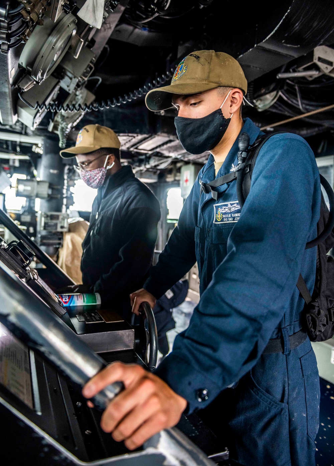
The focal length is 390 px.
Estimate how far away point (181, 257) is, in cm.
113.8
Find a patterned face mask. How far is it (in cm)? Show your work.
Pixel: (95, 176)
Opposite edges: (84, 182), (114, 164)
Size in the image = √((114 − 84)² + (182 − 164)²) = 35 px
Actual size ≈ 14.3 cm
Depth = focal length × actual size / size in the image = 390 × 14.3 / 35 = 159.3 cm
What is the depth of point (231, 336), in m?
0.62
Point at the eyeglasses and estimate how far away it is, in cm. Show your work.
Pixel: (87, 163)
Opposite edges: (74, 169), (107, 154)
Size in the image = √((107 − 74)² + (169 − 154)²) = 36 px
Actual size ≈ 14.3 cm
Depth = focal length × actual size / size in the image = 390 × 14.3 / 36 = 154.9 cm
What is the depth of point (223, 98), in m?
0.95
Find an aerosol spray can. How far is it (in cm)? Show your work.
Pixel: (81, 301)
Opposite edges: (60, 300), (100, 301)
Size in the image = √((100 − 60)² + (301 − 300)²) = 40 px
Actual size ≈ 12.1 cm
Depth = focal length × actual size / size in the image = 390 × 12.1 / 40 = 118.0 cm
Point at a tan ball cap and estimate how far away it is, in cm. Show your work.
Pixel: (199, 77)
Opposite edges: (145, 100), (238, 63)
Size in the image = √((238 − 145)² + (100 − 63)²) = 100 px
Actual size ≈ 23.8 cm
Depth = focal length × actual size / size in the image = 390 × 23.8 / 100 = 92.8 cm
